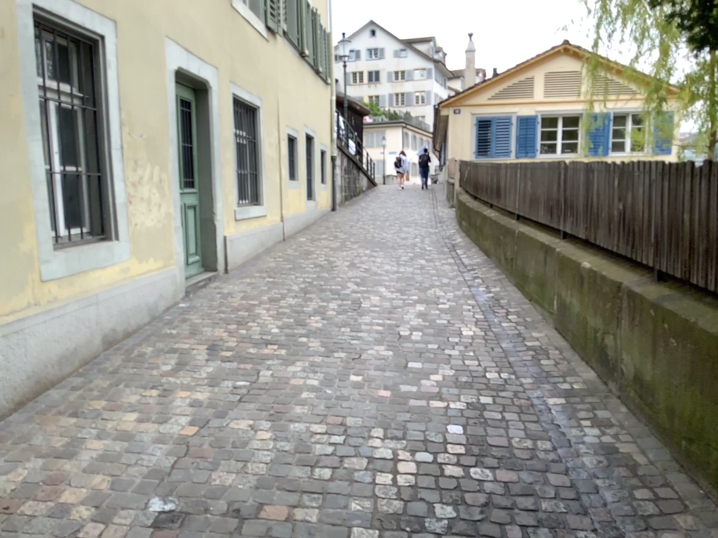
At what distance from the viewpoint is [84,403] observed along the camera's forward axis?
3.28m

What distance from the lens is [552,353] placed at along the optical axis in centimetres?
427

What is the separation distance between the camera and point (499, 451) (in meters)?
2.91

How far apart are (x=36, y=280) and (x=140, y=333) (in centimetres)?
133

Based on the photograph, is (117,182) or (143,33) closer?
(117,182)

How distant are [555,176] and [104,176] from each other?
350 cm

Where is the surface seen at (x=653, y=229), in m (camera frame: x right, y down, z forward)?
(1.60, -0.21, 3.14)

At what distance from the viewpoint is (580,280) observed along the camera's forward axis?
4.08m

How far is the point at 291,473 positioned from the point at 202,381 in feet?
4.00

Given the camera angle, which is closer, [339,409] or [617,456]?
[617,456]

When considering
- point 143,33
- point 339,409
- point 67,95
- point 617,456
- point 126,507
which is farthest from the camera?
point 143,33

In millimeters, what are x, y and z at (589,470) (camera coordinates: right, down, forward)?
(1087, 929, 2723)

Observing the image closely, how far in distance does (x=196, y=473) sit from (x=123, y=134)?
274 centimetres

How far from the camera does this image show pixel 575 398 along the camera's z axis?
3504mm

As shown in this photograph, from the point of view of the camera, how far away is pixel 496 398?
3523 mm

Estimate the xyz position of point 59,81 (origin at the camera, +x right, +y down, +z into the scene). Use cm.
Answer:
(-197, -126, 396)

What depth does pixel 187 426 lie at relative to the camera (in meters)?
3.06

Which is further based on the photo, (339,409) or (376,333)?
(376,333)

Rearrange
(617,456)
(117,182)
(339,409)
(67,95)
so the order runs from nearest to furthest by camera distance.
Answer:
(617,456) < (339,409) < (67,95) < (117,182)

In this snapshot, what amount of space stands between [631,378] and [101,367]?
10.5ft

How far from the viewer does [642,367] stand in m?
3.10

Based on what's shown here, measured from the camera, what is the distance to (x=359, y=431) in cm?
306

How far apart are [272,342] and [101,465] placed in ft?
6.22
